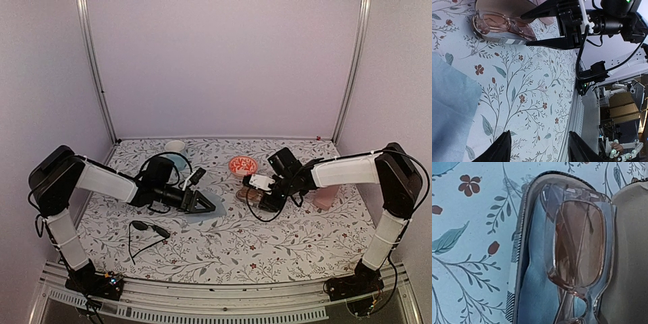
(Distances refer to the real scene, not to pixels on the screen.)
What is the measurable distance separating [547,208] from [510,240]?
40mm

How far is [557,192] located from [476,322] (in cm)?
9.9

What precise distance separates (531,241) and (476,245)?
0.154 feet

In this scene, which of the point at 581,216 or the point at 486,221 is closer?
the point at 581,216

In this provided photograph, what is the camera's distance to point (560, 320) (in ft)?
0.316

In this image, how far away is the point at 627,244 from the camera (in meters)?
0.107

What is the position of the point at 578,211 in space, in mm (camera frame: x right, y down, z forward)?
(22, -18, 108)

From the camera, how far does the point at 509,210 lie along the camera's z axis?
0.434 ft

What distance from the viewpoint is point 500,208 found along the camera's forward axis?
0.430 feet

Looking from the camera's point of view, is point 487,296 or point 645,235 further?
point 487,296

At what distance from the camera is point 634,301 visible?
0.316 feet

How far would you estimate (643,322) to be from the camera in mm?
88

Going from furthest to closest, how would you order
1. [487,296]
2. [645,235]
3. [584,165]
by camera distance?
[584,165] → [487,296] → [645,235]

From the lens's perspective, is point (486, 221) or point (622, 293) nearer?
point (622, 293)

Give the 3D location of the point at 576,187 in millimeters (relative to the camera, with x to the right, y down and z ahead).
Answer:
(22, -33, 112)

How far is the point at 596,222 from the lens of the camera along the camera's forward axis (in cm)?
11.0

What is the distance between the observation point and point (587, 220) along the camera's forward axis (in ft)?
0.358

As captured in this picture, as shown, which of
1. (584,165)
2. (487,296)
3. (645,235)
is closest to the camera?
(645,235)

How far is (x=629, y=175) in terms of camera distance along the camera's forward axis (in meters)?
0.157

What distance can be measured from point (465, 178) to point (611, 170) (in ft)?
0.388

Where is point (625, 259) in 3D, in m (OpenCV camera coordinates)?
(0.050, 0.010, 0.107)

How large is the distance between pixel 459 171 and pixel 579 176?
9.1cm

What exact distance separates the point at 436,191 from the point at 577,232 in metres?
0.101
